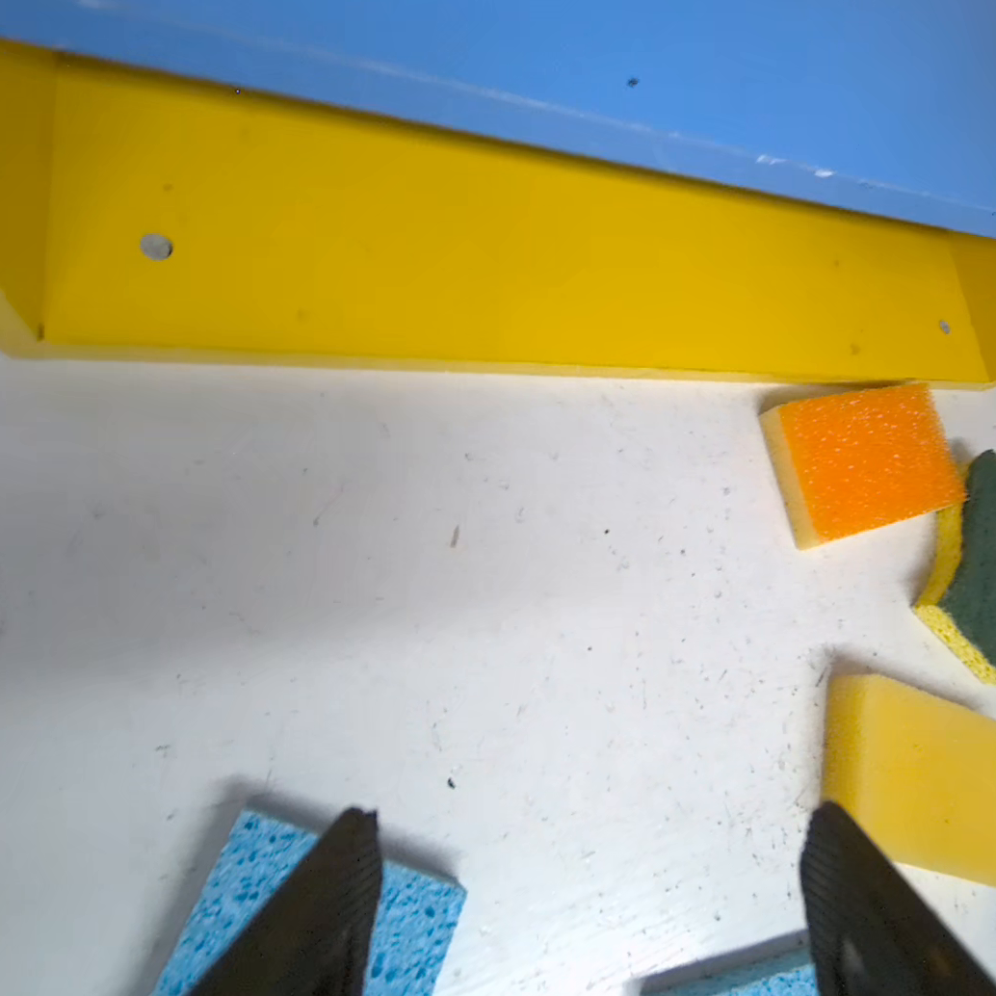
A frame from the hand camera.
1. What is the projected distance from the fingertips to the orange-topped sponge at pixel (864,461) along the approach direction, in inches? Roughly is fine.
Approximately 10 in.
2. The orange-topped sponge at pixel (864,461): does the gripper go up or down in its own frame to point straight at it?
Move the gripper down.
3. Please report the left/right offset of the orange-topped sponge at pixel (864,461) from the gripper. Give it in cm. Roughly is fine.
Something like 15 cm right.
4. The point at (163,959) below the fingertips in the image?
Yes.
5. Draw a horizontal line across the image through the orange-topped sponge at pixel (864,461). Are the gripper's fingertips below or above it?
The gripper's fingertips appear below the orange-topped sponge at pixel (864,461) in the image.
